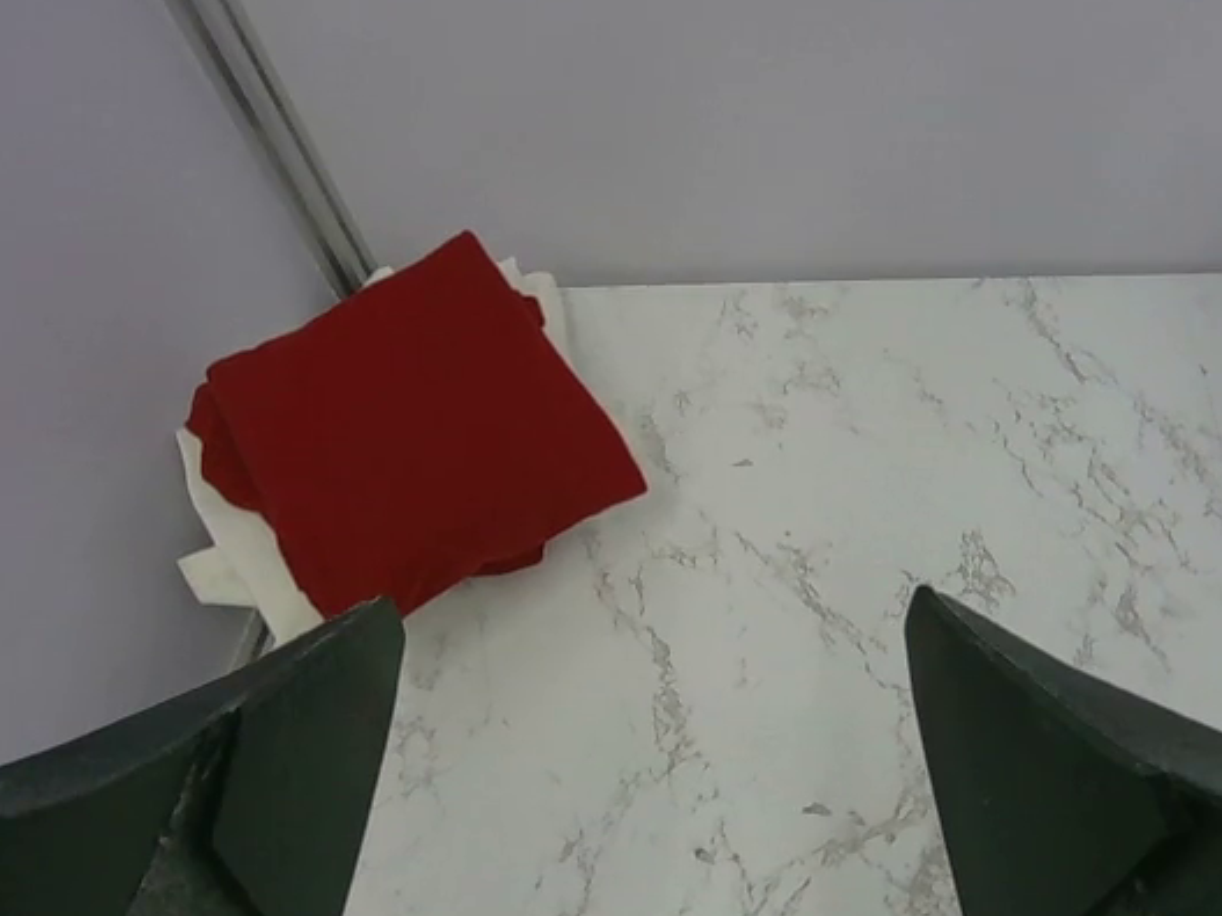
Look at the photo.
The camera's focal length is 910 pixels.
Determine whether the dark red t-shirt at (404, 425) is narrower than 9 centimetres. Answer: No
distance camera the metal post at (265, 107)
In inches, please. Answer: I'd say 24.0 inches.
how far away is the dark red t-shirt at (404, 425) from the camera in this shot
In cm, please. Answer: Its depth is about 51.3 centimetres.
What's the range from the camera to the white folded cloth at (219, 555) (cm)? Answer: I'd say 53.3 centimetres.
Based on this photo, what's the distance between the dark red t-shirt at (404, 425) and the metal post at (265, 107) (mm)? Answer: I'd say 274 millimetres.
